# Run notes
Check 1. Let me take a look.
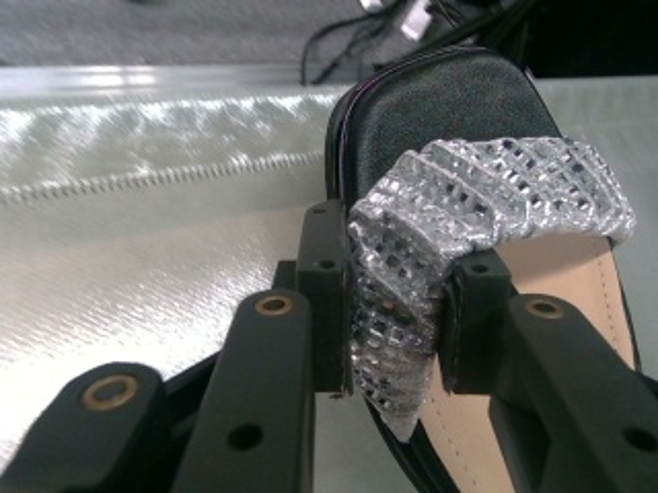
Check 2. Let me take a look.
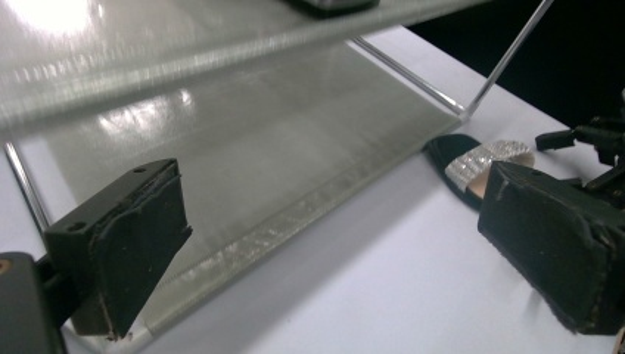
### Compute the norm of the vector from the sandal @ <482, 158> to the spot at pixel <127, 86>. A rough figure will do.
About 33 cm.

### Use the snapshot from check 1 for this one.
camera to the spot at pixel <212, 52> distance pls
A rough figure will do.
About 119 cm.

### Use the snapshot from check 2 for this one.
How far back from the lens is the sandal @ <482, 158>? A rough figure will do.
About 33 cm.

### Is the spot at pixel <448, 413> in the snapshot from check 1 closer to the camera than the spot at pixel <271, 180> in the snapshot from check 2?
Yes.

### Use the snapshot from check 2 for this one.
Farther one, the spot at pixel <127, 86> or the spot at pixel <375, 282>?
The spot at pixel <375, 282>.

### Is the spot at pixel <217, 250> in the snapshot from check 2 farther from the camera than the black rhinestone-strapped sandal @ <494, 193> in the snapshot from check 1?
Yes.

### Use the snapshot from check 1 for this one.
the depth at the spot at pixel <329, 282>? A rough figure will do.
About 8 cm.

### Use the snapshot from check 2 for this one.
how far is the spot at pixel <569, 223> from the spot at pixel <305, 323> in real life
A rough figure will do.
About 21 cm.

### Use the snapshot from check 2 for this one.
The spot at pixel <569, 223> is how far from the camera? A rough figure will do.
About 6 cm.

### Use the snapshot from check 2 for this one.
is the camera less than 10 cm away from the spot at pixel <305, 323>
No.

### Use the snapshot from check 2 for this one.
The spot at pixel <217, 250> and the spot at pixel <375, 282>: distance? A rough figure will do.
About 13 cm.

